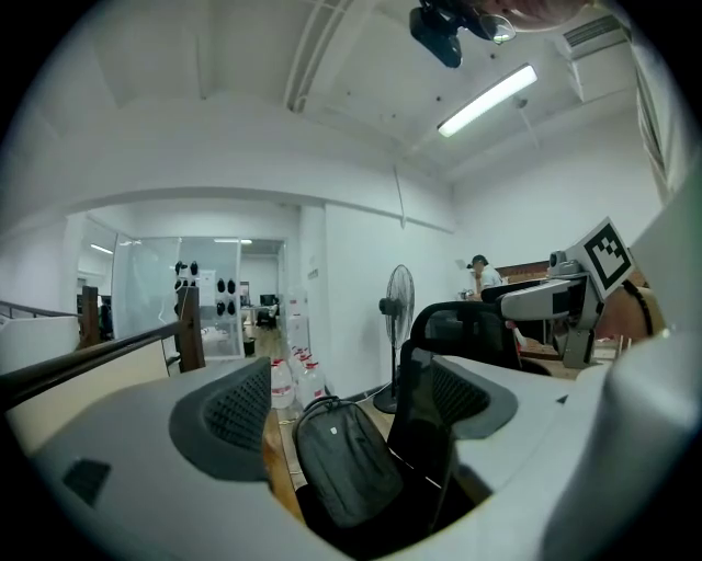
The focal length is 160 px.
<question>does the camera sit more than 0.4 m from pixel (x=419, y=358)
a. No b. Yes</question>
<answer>b</answer>
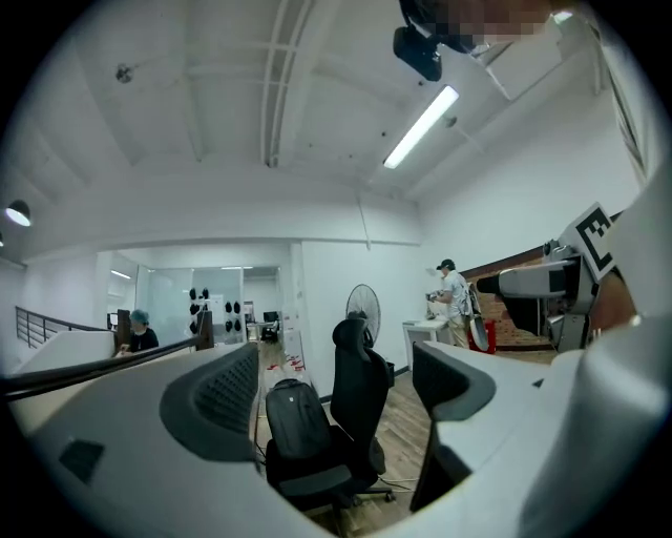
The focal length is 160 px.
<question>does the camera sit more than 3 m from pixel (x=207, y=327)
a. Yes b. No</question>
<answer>b</answer>
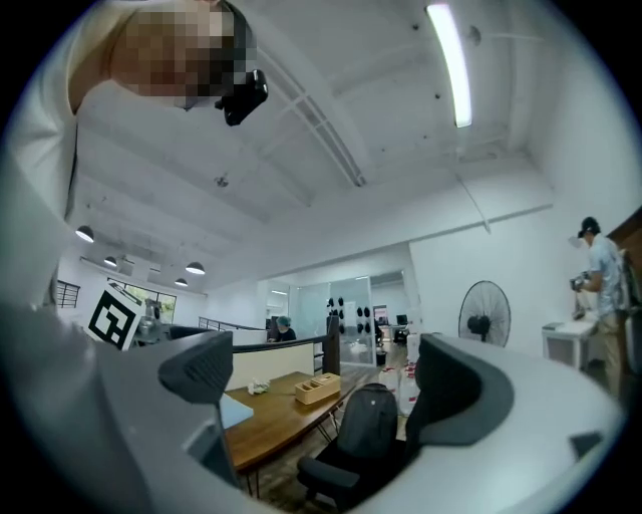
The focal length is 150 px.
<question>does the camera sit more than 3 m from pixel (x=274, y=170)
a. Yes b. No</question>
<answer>b</answer>
